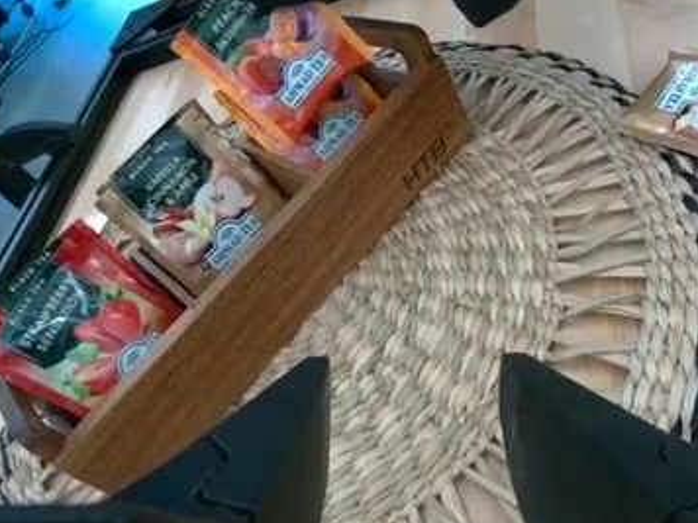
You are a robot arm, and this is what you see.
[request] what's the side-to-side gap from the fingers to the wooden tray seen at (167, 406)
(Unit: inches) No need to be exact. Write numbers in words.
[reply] Left: four inches.
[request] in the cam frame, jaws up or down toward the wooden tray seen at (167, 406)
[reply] Down.
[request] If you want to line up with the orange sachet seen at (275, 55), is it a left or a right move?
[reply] Left.
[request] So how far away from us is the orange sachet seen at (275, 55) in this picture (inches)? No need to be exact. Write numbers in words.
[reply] Twelve inches.
